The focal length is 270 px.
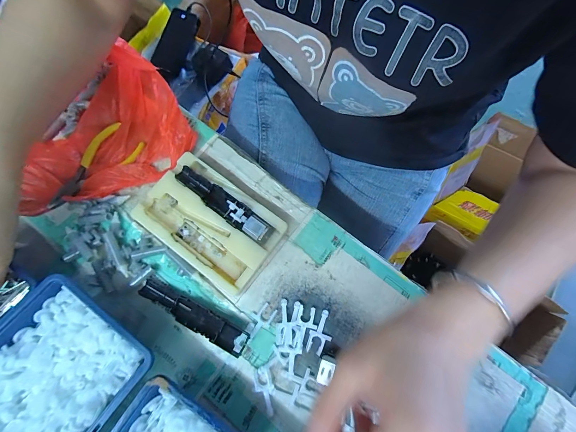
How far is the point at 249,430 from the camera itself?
248 mm

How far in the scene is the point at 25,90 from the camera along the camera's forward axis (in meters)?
0.229

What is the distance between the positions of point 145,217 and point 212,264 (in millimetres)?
84

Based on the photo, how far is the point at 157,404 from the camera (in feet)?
0.730

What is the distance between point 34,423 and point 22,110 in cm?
24.8

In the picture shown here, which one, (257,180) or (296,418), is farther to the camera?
(257,180)

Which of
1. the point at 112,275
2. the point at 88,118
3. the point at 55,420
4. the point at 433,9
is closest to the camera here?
the point at 433,9

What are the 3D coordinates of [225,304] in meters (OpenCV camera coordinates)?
(-0.063, 0.089, 0.273)

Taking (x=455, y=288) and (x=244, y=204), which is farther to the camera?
(x=244, y=204)

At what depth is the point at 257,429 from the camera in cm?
24.8

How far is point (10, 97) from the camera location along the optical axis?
0.221m

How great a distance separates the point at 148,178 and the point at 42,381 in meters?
0.200

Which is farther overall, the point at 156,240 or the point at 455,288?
the point at 156,240

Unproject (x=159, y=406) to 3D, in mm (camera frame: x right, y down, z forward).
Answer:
(-105, 156, 222)

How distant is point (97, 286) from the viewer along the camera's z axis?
27.5 cm

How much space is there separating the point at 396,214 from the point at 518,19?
0.287 m

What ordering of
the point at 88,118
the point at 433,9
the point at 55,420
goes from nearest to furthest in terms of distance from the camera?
the point at 433,9 → the point at 55,420 → the point at 88,118

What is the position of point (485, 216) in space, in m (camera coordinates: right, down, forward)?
(0.451, 0.000, 0.622)

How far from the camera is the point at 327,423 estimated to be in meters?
0.150

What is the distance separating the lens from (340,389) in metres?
0.155

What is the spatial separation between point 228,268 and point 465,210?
60.6 centimetres

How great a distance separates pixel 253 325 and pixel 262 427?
0.089 m

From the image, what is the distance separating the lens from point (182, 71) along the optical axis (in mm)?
694
